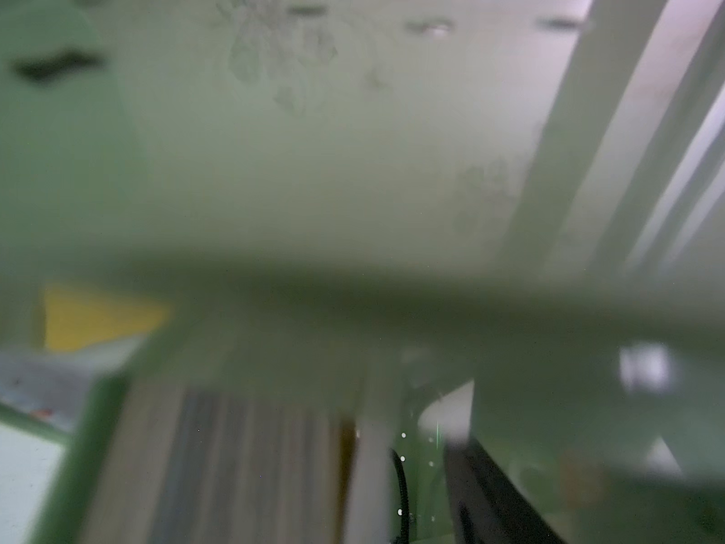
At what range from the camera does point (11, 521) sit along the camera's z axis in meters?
0.183

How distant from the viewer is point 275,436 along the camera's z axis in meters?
0.139

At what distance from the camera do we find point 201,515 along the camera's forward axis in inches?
4.37

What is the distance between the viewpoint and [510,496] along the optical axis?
6.6 centimetres

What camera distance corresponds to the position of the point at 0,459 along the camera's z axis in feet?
0.571
